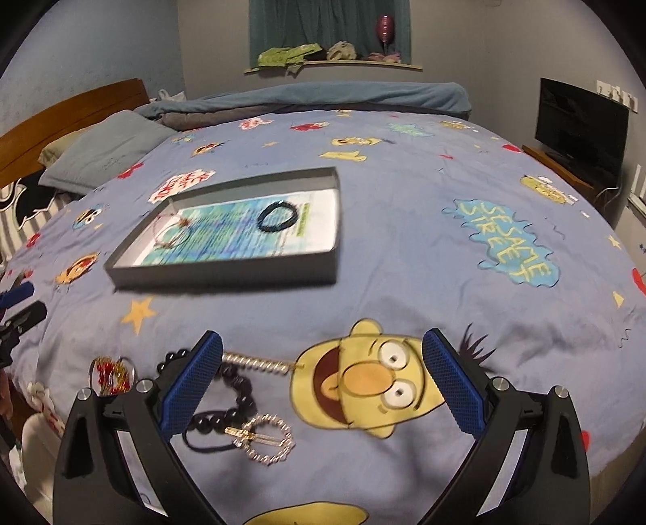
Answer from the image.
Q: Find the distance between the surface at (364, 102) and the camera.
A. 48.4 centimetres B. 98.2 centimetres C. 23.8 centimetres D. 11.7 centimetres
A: B
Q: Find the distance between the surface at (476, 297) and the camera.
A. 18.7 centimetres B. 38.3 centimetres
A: A
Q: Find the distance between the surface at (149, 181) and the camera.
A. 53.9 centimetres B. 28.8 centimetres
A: A
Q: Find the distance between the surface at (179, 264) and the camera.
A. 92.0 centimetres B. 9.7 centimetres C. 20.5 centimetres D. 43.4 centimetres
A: C
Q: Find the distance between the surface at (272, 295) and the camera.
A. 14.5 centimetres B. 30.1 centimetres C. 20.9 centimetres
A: C
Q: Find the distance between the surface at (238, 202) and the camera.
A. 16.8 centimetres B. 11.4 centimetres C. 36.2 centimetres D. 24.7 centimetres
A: C
